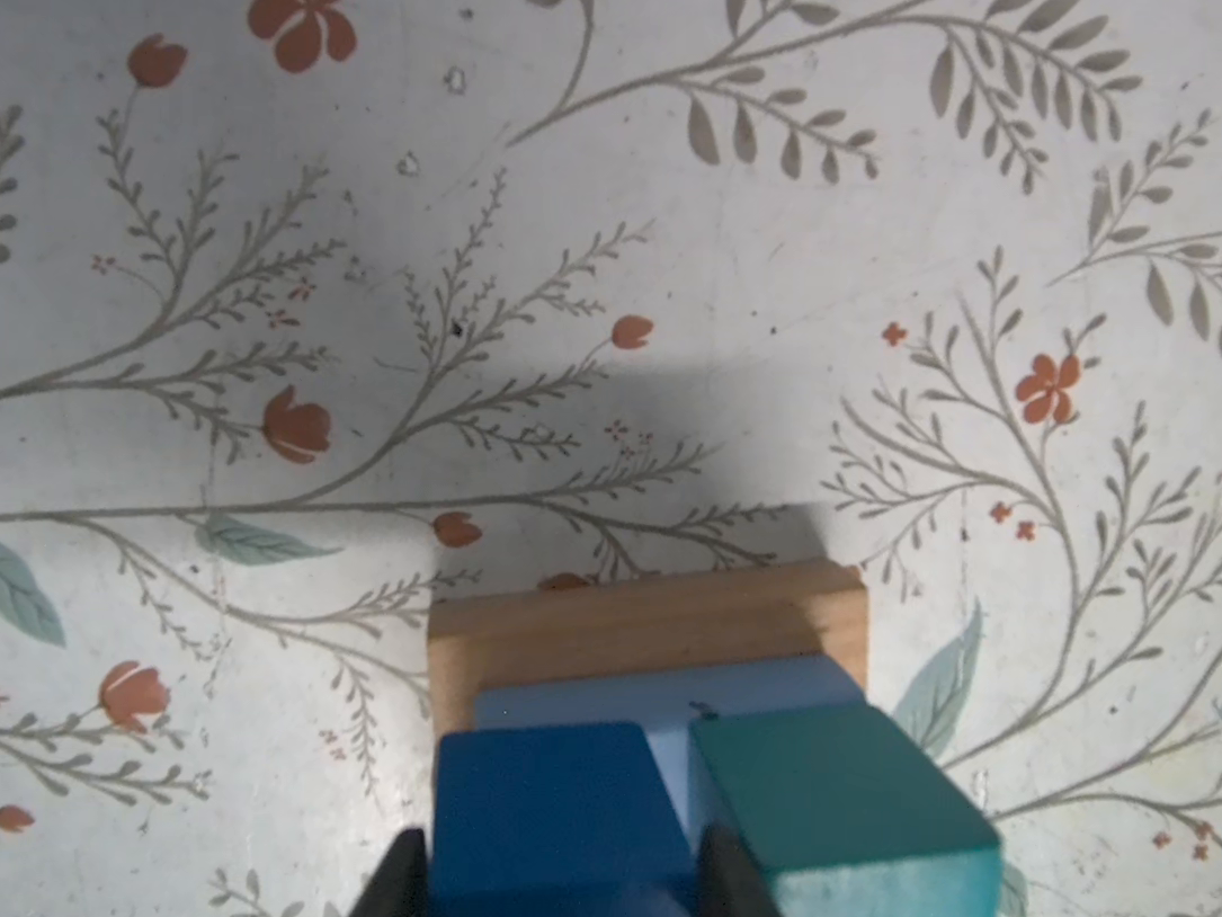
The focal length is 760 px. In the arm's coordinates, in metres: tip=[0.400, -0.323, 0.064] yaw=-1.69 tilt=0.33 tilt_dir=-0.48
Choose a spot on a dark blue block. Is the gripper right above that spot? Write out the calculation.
Dark blue block: at (554, 888)
Where the gripper would land: (553, 879)
Gap right in the picture ≈ -0.001 m
Gap up in the picture ≈ 0.008 m
Picture right, in the arm's axes = (cos(yaw), sin(yaw)) = (cos(-1.69), sin(-1.69)) = (-0.119, -0.993)
Picture up, in the arm's axes = (-sin(yaw), cos(yaw)) = (0.993, -0.119)
Move = gap right · picture right + gap up · picture up = -0.001 · (-0.119, -0.993) + 0.008 · (0.993, -0.119) = (0.008, 0.000) m
Goal = tip + move = (0.400, -0.323) + (0.008, 0.000) = (0.408, -0.323) m
Length of the move = √(0.008² + 0.000²) = 0.008 m
Lined up (within 0.02 m)? 0.008 < 0.02, so yes
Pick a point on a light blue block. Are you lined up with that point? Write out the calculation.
Light blue block: at (647, 700)
Where the gripper would land: (553, 879)
Gap right in the picture ≈ 0.018 m
Gap up in the picture ≈ 0.009 m
Picture right, in the arm's axes = (cos(yaw), sin(yaw)) = (cos(-1.69), sin(-1.69)) = (-0.119, -0.993)
Picture up, in the arm's axes = (-sin(yaw), cos(yaw)) = (0.993, -0.119)
Move = gap right · picture right + gap up · picture up = 0.018 · (-0.119, -0.993) + 0.009 · (0.993, -0.119) = (0.007, -0.019) m
Goal = tip + move = (0.400, -0.323) + (0.007, -0.019) = (0.407, -0.342) m
Length of the move = √(0.007² + (-0.019)²) = 0.02025 m
Lined up (within 0.02 m)? 0.02025 ≥ 0.02, so no
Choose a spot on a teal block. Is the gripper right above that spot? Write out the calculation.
Teal block: at (847, 852)
Where the gripper would land: (553, 879)
Gap right in the picture ≈ 0.032 m
Gap up in the picture ≈ 0.008 m
Picture right, in the arm's axes = (cos(yaw), sin(yaw)) = (cos(-1.69), sin(-1.69)) = (-0.119, -0.993)
Picture up, in the arm's axes = (-sin(yaw), cos(yaw)) = (0.993, -0.119)
Move = gap right · picture right + gap up · picture up = 0.032 · (-0.119, -0.993) + 0.008 · (0.993, -0.119) = (0.004, -0.033) m
Goal = tip + move = (0.400, -0.323) + (0.004, -0.033) = (0.404, -0.356) m
Length of the move = √(0.004² + (-0.033)²) = 0.033 m
Lined up (within 0.02 m)? 0.033 ≥ 0.02, so no
